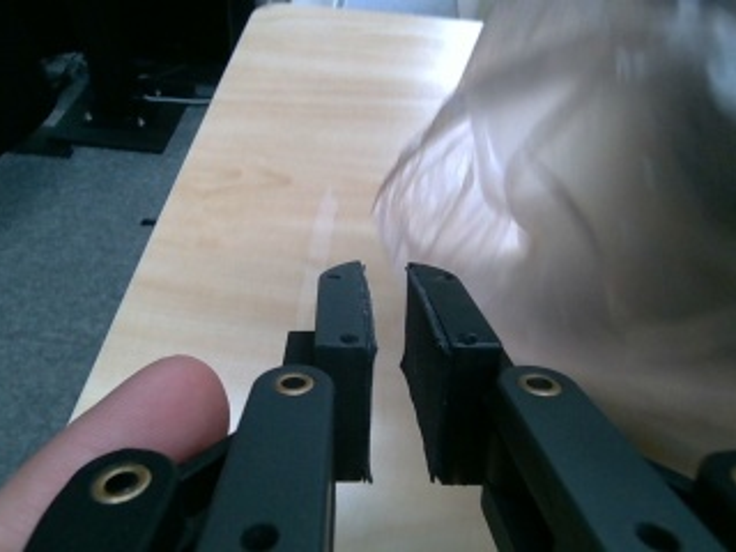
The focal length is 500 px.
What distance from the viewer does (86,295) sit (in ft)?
3.24

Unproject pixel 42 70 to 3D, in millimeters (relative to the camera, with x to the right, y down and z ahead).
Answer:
(-676, -428, 993)

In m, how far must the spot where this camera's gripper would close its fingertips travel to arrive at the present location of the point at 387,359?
0.08

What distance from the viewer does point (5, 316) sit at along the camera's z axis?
0.94 meters

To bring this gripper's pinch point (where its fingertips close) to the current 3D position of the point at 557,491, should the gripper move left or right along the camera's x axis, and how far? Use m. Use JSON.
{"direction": "right", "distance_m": 0.018}

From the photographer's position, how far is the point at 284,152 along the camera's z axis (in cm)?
25.9

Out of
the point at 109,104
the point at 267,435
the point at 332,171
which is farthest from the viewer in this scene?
the point at 109,104

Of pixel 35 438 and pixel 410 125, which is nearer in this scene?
pixel 410 125

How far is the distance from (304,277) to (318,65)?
170 millimetres

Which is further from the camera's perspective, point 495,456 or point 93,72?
point 93,72

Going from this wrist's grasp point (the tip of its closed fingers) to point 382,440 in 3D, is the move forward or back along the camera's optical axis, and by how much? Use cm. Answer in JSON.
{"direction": "forward", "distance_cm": 5.8}

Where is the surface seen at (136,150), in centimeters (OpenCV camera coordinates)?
(-58.5, -31.7, 122.8)

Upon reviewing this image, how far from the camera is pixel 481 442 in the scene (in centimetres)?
8.1

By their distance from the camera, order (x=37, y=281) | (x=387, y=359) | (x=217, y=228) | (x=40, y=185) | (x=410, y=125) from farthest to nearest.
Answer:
(x=40, y=185) > (x=37, y=281) > (x=410, y=125) > (x=217, y=228) > (x=387, y=359)

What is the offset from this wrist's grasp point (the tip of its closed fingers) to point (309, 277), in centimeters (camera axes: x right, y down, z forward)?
(-2.8, -0.7, 9.6)

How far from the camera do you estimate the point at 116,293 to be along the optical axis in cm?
99.6

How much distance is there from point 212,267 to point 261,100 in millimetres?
127

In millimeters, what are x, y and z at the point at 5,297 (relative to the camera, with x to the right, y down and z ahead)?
(-733, 44, 964)

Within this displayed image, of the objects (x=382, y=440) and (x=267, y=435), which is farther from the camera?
(x=382, y=440)

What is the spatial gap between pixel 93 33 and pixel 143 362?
48.07 inches

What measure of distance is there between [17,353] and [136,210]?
0.40m

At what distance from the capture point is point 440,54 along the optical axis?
337 mm

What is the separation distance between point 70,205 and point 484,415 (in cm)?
128.6

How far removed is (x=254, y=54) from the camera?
1.040ft

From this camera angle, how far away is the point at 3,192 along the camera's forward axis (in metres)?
1.14

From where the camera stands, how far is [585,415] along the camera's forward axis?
0.07 meters

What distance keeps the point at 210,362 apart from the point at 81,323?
91.9 centimetres
